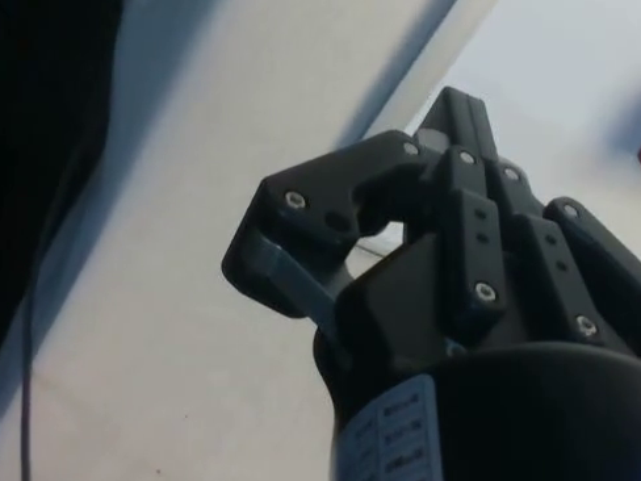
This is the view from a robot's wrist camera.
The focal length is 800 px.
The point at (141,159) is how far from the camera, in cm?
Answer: The depth is 43.0 cm.
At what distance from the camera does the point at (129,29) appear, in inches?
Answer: Somewhere near 16.5 in.
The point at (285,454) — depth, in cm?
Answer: The point at (285,454) sits about 59.5 cm away.
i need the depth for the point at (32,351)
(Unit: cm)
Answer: I'd estimate 53.2 cm.
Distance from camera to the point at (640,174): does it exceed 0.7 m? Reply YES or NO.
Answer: NO.
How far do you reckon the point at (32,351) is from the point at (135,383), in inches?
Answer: The distance is about 2.7 in.
